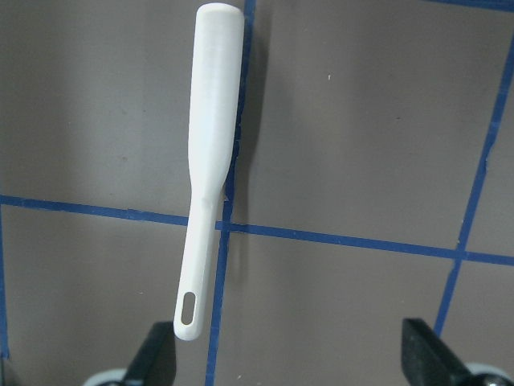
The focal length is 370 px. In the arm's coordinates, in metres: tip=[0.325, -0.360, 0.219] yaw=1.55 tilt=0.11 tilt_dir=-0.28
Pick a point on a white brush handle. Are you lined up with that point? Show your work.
White brush handle: pixel (220, 22)
Where the gripper would land: (277, 206)
Gap right in the image ≈ -0.043 m
Gap up in the image ≈ 0.162 m
Image right, in the arm's axes = (cos(yaw), sin(yaw)) = (cos(1.55), sin(1.55)) = (0.021, 1.000)
Image up, in the arm's axes = (-sin(yaw), cos(yaw)) = (-1.000, 0.021)
Move = gap right × image right + gap up × image up = -0.043 × (0.021, 1.000) + 0.162 × (-1.000, 0.021) = (-0.163, -0.040) m
New position = tip + move = (0.325, -0.360) + (-0.163, -0.040) = (0.162, -0.400) m
Length of the move = √((-0.163)² + (-0.040)²) = 0.168 m
Lined up (within 0.02 m)? 0.168 ≥ 0.02, so no
